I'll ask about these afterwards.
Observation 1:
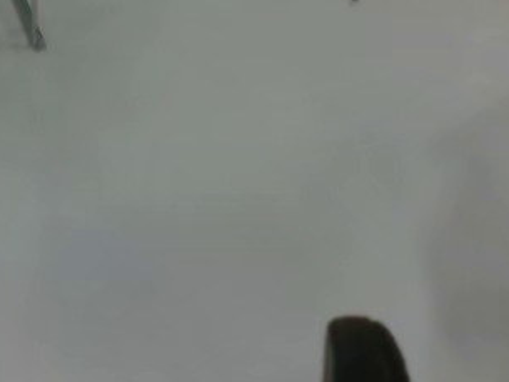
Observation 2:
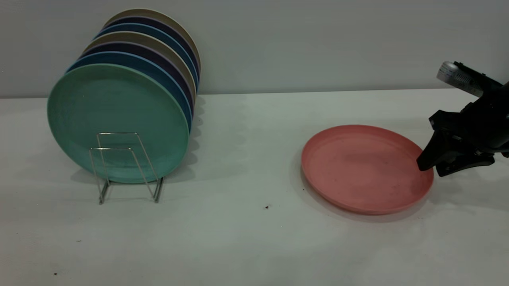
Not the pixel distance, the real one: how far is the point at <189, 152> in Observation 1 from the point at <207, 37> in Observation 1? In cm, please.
Approximately 5.2 centimeters.
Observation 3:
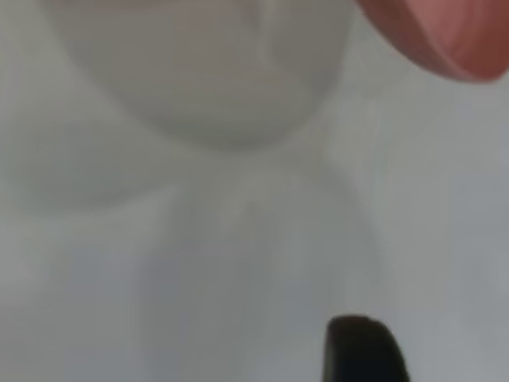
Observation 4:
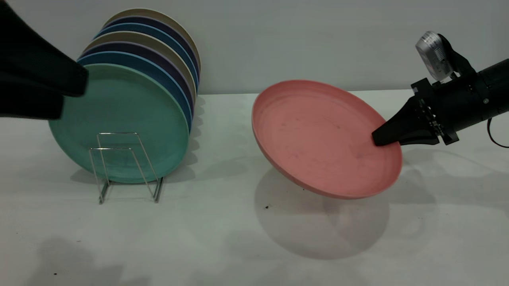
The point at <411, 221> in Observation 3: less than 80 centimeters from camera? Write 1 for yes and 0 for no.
1
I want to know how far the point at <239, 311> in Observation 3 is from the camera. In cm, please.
About 28.2 centimeters from the camera.
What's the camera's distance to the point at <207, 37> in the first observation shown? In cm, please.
Depth: 40.8 centimeters.
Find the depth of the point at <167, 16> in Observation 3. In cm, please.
Estimated at 27.9 centimeters.
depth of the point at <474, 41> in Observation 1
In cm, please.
44.9 centimeters or so.
